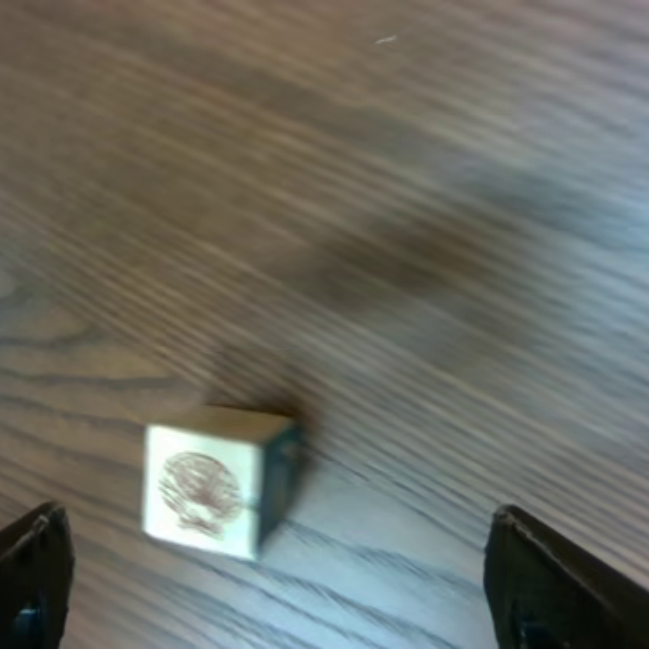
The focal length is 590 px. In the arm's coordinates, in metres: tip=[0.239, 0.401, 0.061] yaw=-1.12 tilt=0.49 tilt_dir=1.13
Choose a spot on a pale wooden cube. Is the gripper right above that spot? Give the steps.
Pale wooden cube: at (219, 449)
Going straight down, the gripper lands at: (357, 436)
Error right in the picture ≈ -0.028 m
Error up in the picture ≈ 0.001 m
Picture right, in the arm's axes = (cos(yaw), sin(yaw)) = (cos(-1.12), sin(-1.12)) = (0.436, -0.900)
Picture up, in the arm's axes = (-sin(yaw), cos(yaw)) = (0.900, 0.436)
Move = error right * picture right + error up * picture up = -0.028 * (0.436, -0.900) + 0.001 * (0.900, 0.436) = (-0.011, 0.026) m
New position = tip + move = (0.239, 0.401) + (-0.011, 0.026) = (0.228, 0.427) m
Distance to move = sqrt((-0.011)^2 + 0.026^2) = 0.028 m
Lined up (within 0.02 m)? 0.028 >= 0.02, so no
